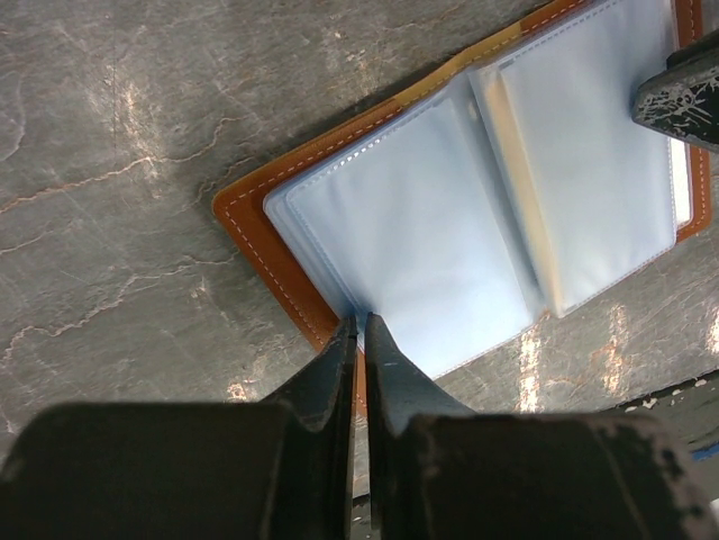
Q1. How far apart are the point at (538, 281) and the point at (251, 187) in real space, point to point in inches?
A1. 4.1

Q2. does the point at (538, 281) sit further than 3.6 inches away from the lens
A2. Yes

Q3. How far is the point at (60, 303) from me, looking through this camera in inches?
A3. 4.9

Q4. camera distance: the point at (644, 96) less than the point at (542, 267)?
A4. Yes

